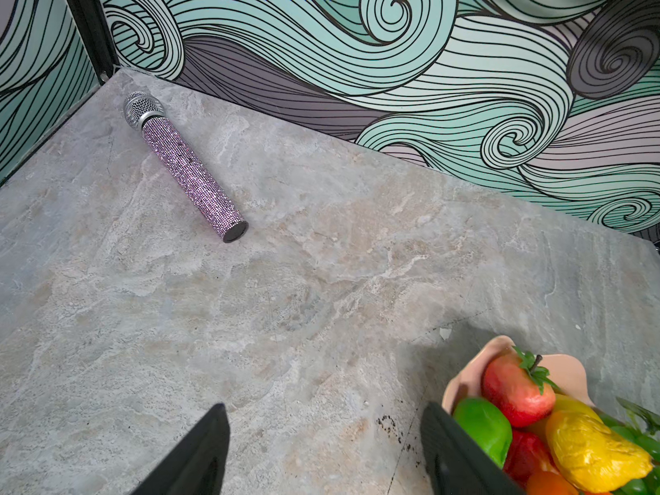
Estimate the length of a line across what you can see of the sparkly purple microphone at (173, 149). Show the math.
Physical span: about 23.3 cm
Endpoints: (129, 94), (242, 235)
Apparent span = sqrt((242 - 129)^2 + (235 - 94)^2) = 181 px
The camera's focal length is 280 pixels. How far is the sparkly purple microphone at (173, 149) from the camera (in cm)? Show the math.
Distance from the camera = focal length * physical span / apparent span = 280 * 23.3 / 181 = 36.0 cm
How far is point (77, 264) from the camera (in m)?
0.294
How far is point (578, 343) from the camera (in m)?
0.420
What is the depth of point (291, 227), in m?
0.388
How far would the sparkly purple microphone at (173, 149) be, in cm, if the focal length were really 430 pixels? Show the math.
Distance from the camera = focal length * physical span / apparent span = 430 * 23.3 / 181 = 55.4 cm
